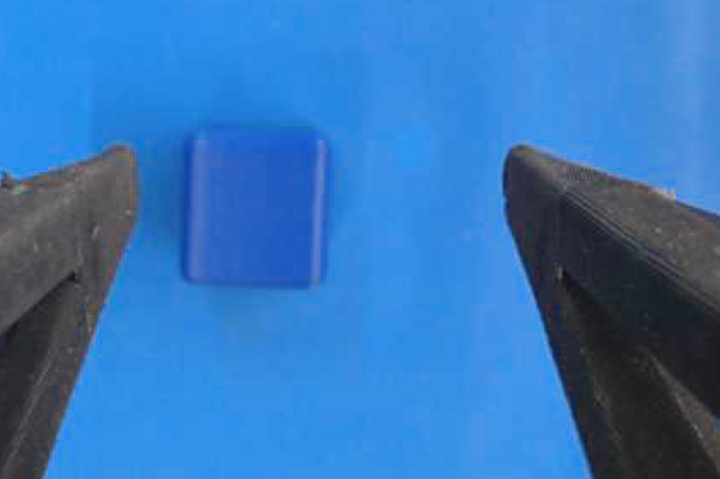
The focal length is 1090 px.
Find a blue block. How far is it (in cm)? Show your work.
Pixel: (255, 207)
Opposite edges: (252, 285), (257, 127)
Size in the image = √((257 - 252)² + (285 - 127)²) = 158 px
Actual size ≈ 4.2 cm
Depth = focal length × actual size / size in the image = 1090 × 4.2 / 158 = 29.0 cm
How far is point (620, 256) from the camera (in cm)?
11.5
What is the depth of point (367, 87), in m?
0.32
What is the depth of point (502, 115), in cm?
32.5
